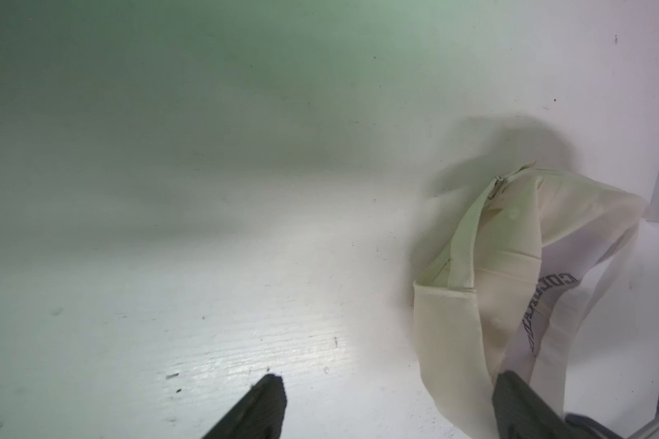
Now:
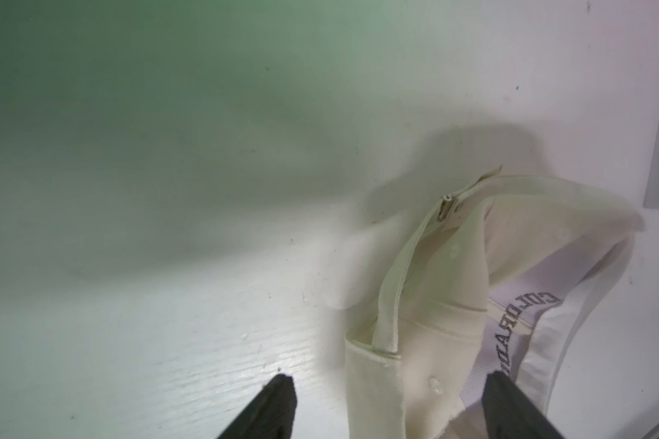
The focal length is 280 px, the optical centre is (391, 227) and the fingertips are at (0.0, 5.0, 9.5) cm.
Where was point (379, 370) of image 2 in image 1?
[457, 303]
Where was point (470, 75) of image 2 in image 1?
[519, 84]
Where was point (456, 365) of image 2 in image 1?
[517, 302]
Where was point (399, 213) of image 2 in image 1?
[457, 189]
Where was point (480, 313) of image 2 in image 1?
[537, 260]
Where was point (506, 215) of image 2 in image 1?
[553, 189]
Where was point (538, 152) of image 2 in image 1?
[566, 157]
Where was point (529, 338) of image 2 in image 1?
[549, 316]
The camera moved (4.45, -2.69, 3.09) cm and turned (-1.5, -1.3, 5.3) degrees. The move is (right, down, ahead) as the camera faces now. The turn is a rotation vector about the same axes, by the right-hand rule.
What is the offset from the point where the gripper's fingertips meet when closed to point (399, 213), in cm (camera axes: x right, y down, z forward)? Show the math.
In image 1: (457, 189)
Lens distortion: small
Without the rotation = (457, 189) rotated by (1.5, 1.3, -5.3) degrees = (460, 175)
Disparity in x = 460 − 399 = 61 px
Pixels from centre = 460 − 391 = 69 px
Depth = (focal length × move right − pixels from centre × move ahead) / disparity = (280 × 4.45 − 69 × 3.09) / 61 = (1246 − 213.21) / 61 = 1032.79 / 61 = 16.9 cm
Right of the camera = (x − centre x) × depth / focal length = (399 − 391) × 16.9 / 280 = 0.5 cm
Down from the camera = (y − centre y) × depth / focal length = (213 − 227) × 16.9 / 280 = -0.8 cm
From the fingertips = (right, down, depth) − fingertips = (0.5, -0.8, 16.9) − (0.0, 5.0, 9.5) = (0.5, -5.8, 7.4) cm
Would closing now pinch that exact spot? no
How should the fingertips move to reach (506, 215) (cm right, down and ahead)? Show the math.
In image 1: (553, 189)
Lens distortion: small
Without the rotation = (553, 189) rotated by (1.5, 1.3, -5.3) degrees = (558, 166)
Disparity in x = 558 − 506 = 52 px
Pixels from centre = 558 − 391 = 167 px
Depth = (focal length × move right − pixels from centre × move ahead) / disparity = (280 × 4.45 − 167 × 3.09) / 52 = (1246 − 516.03) / 52 = 729.97 / 52 = 14.0 cm
Right of the camera = (x − centre x) × depth / focal length = (506 − 391) × 14.0 / 280 = 5.8 cm
Down from the camera = (y − centre y) × depth / focal length = (215 − 227) × 14.0 / 280 = -0.6 cm
From the fingertips = (right, down, depth) − fingertips = (5.8, -0.6, 14.0) − (0.0, 5.0, 9.5) = (5.8, -5.6, 4.5) cm
Would closing now pinch that exact spot? no
